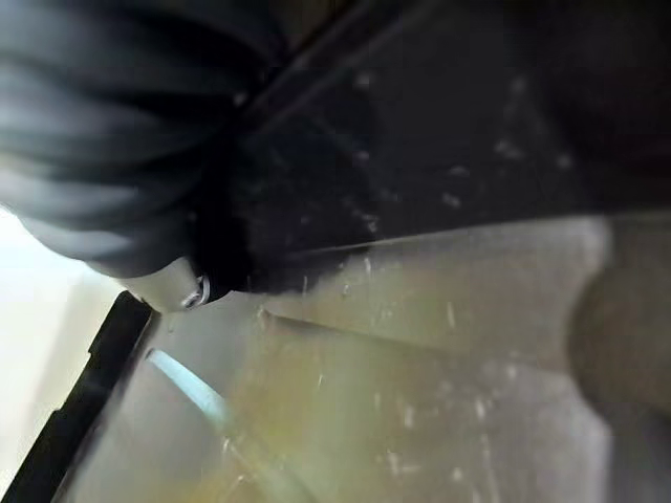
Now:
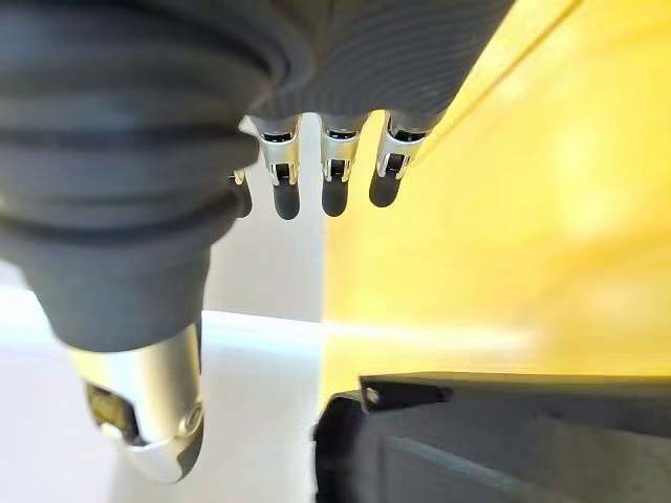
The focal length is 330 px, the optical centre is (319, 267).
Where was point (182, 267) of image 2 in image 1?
on the gripper
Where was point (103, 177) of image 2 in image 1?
moved
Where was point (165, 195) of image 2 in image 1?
on the gripper
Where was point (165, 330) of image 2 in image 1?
on the gripper
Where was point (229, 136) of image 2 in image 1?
on the gripper
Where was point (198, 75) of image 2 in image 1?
on the gripper
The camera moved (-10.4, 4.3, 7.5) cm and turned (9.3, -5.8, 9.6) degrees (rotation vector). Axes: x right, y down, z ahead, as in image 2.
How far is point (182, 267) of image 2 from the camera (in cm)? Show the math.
Same point in image 1: it moves with the camera, so can't triangulate
Depth: about 6.6 cm
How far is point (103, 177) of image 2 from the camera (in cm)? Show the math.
Same point in image 1: it moved, so can't triangulate
Depth: about 4.9 cm
